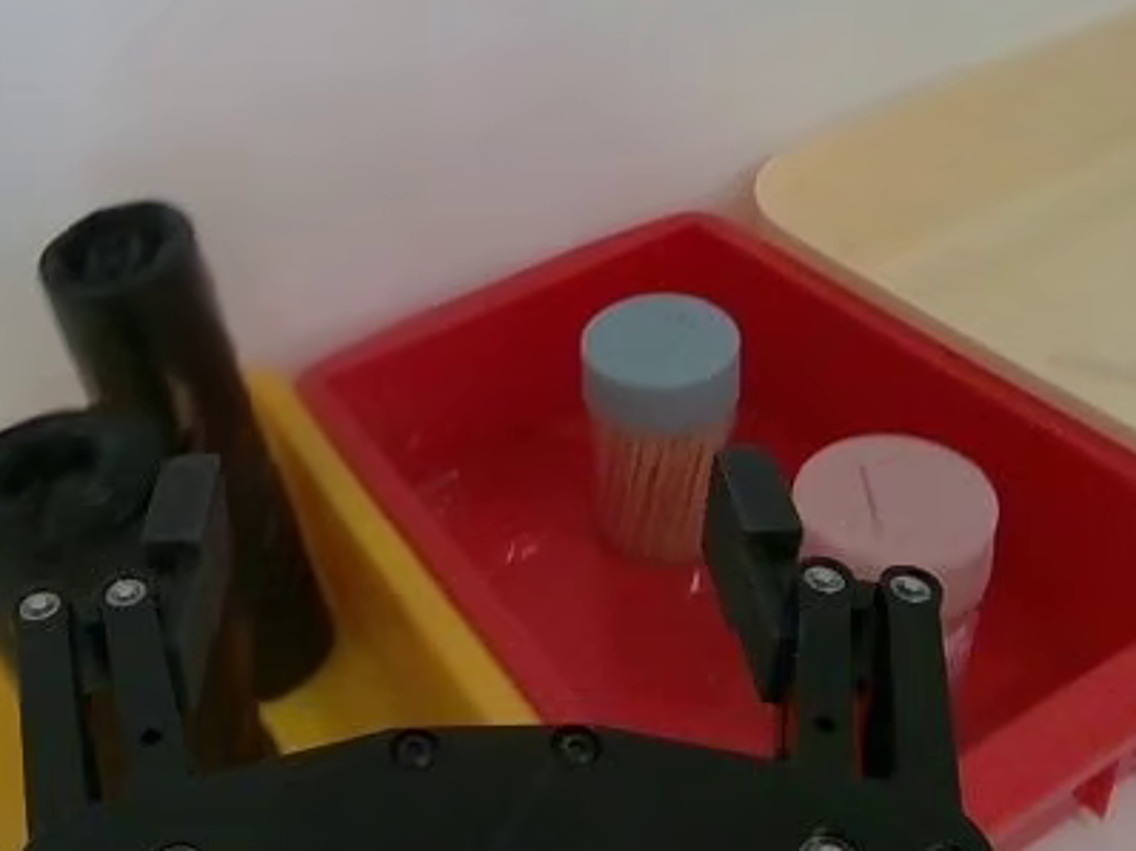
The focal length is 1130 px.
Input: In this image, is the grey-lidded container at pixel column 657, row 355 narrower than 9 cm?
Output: yes
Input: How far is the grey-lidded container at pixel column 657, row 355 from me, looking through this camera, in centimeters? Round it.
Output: 36 cm
